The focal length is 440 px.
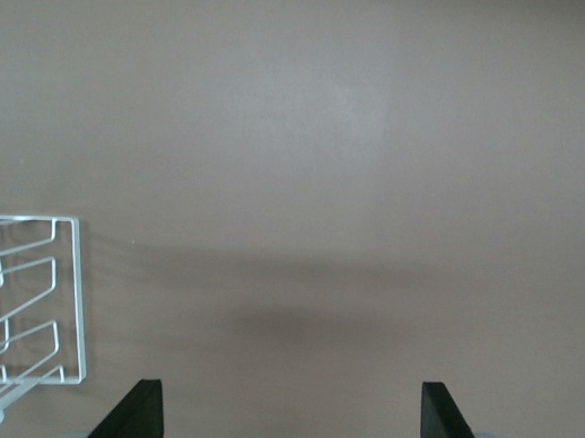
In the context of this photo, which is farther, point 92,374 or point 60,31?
point 92,374

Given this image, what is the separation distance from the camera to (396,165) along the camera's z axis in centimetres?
56.7

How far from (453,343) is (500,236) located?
0.161m

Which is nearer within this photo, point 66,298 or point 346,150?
point 346,150

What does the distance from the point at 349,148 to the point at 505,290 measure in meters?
0.288

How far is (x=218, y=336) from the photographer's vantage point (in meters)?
0.607

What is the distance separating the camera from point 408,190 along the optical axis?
0.570m

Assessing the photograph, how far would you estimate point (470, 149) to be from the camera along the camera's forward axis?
0.559 m

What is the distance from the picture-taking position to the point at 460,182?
0.565 meters

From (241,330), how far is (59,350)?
25.3cm

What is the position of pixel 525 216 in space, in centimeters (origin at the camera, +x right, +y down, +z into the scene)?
(31.2, -0.4, 56.4)

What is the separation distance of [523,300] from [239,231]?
398mm

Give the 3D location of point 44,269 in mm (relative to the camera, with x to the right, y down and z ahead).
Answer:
(-333, 68, 609)

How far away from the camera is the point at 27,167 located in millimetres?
596

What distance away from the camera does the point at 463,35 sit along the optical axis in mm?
544

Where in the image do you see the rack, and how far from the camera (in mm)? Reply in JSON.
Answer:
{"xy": [31, 300], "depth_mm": 576}

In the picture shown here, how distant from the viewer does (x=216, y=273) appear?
1.961 ft
